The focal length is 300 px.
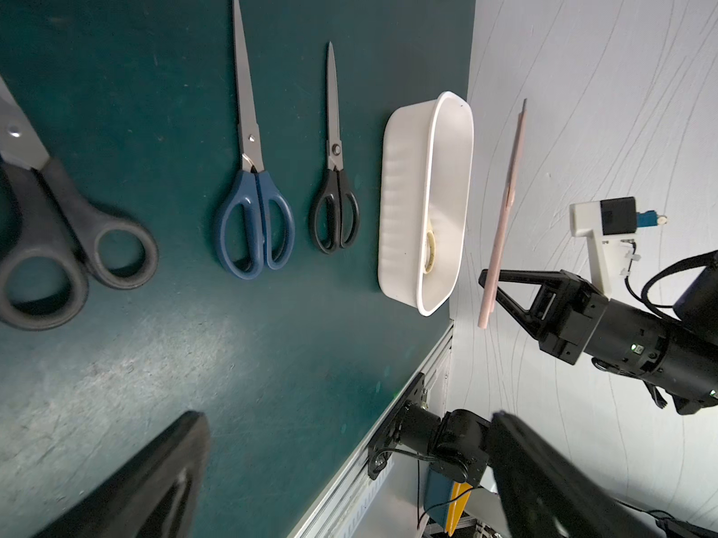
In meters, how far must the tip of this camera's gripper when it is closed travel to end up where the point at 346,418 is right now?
0.316

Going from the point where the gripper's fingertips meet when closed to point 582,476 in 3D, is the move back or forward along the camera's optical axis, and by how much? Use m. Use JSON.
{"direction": "back", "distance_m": 0.026}

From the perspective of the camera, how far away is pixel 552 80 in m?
0.547

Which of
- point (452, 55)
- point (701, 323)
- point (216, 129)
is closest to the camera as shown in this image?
point (216, 129)

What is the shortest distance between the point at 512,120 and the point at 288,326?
584 mm

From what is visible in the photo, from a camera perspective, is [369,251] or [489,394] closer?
[369,251]

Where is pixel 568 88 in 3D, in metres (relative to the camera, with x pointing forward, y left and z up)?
(0.538, -0.371, 0.301)

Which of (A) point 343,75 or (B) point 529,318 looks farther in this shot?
(B) point 529,318

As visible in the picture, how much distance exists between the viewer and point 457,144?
1.380 ft

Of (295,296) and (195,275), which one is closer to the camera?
(195,275)

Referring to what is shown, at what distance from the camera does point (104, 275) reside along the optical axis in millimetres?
141

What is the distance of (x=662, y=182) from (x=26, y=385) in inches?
30.32

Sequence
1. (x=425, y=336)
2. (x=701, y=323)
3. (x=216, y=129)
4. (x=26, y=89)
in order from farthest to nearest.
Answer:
(x=425, y=336) → (x=701, y=323) → (x=216, y=129) → (x=26, y=89)

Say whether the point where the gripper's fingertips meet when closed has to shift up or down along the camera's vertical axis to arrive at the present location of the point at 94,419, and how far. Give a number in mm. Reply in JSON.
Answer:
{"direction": "down", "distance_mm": 26}

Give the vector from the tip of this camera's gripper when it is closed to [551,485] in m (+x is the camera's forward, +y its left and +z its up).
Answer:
(-0.025, -0.047, 0.002)

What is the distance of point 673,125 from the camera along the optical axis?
485mm

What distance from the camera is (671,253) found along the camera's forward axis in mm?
524

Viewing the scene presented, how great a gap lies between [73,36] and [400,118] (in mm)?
274

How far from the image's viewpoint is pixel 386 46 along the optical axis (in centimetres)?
32.2

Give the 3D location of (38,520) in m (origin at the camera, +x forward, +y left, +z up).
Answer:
(0.143, 0.155, -0.114)

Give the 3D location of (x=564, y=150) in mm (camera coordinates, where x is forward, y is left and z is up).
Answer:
(564, -378, 206)

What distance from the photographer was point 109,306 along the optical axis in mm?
152

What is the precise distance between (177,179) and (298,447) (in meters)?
0.265

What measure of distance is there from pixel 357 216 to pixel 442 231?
20.2 cm

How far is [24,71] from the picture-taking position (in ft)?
0.372

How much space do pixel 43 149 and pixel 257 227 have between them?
10.9cm

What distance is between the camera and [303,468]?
12.71 inches
